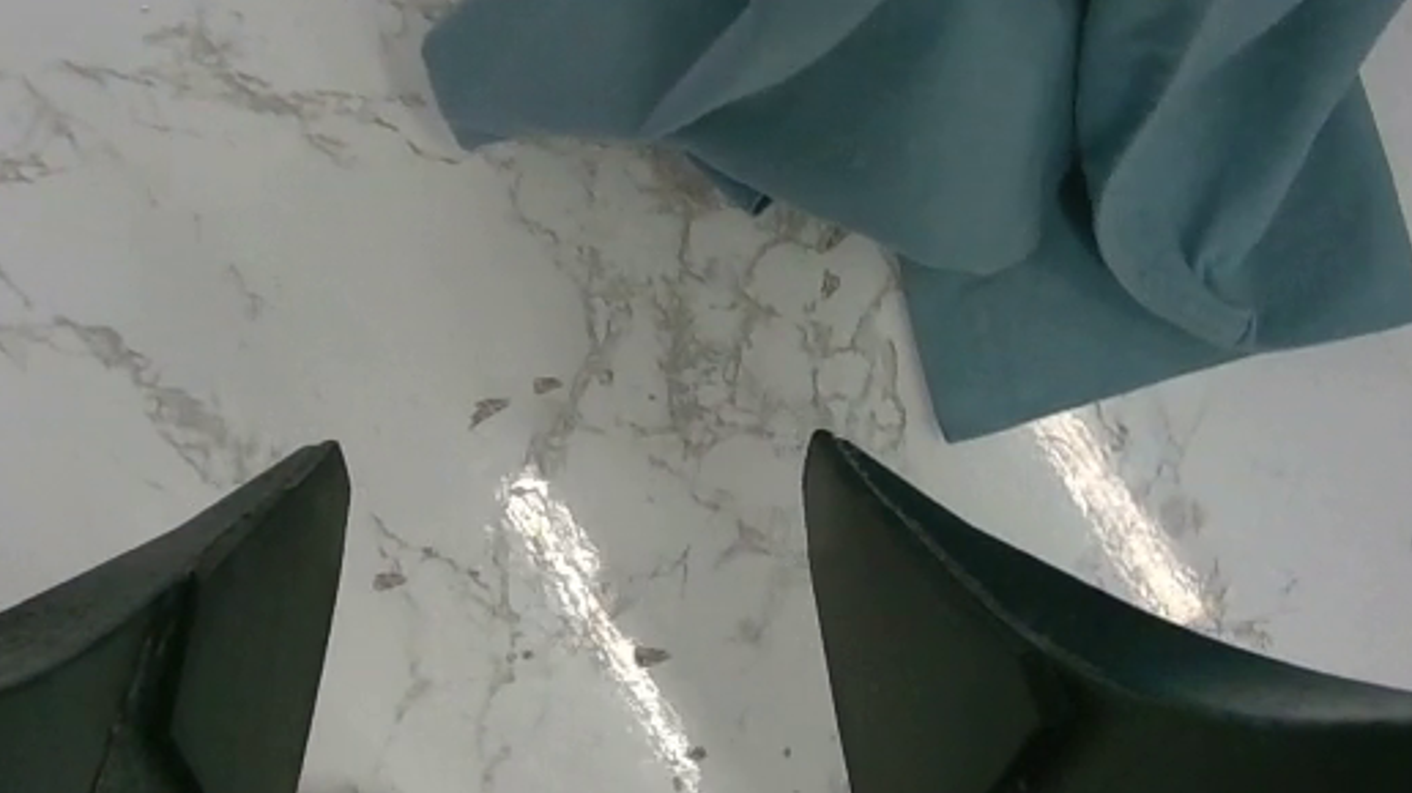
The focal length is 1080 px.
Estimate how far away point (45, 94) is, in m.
0.345
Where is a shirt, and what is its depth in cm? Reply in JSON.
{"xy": [1033, 4], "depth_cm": 25.1}
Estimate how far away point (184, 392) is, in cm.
34.2
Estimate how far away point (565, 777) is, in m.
0.335
